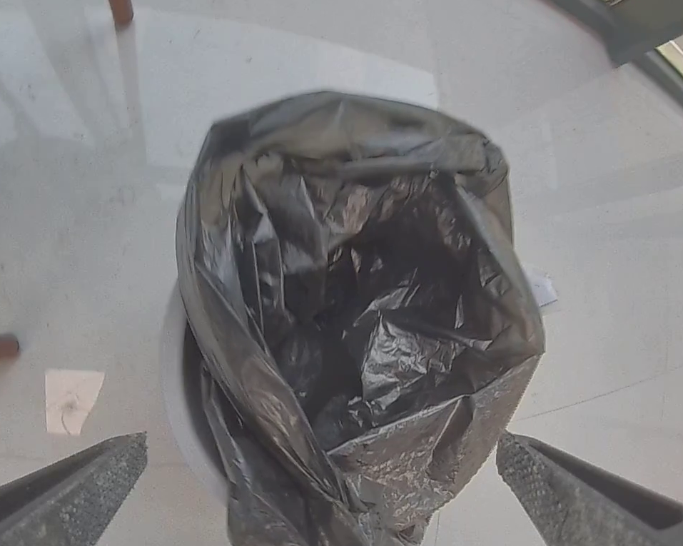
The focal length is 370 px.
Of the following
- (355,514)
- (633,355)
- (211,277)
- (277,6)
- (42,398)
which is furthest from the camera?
(633,355)

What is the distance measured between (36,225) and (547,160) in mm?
804

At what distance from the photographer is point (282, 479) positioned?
13.9 cm

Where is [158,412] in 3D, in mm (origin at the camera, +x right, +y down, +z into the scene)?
(-198, 155, 364)

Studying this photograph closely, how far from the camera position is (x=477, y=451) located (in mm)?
216

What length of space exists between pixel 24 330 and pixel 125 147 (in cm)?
23.3

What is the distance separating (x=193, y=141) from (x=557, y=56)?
80.7 cm

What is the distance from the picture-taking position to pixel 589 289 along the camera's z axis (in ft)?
2.20

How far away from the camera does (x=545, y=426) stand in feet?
1.97

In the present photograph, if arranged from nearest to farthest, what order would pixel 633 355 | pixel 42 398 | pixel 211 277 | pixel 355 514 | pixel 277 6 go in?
1. pixel 211 277
2. pixel 355 514
3. pixel 42 398
4. pixel 277 6
5. pixel 633 355

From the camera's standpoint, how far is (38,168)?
32.4cm

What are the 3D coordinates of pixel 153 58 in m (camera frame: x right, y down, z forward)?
(-0.227, -0.264, 0.380)

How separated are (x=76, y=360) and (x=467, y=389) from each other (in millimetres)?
377

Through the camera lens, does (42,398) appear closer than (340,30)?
Yes

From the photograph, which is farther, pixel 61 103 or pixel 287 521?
pixel 61 103

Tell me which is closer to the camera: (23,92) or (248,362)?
(248,362)

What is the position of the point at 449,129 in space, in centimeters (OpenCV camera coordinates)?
(6.2, -8.0, 19.9)

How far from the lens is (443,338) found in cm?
23.9

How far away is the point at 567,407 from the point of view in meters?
0.63

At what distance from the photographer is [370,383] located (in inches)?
9.54

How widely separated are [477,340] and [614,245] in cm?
72.6

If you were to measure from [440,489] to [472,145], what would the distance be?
20.8 centimetres

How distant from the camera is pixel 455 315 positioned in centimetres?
23.7
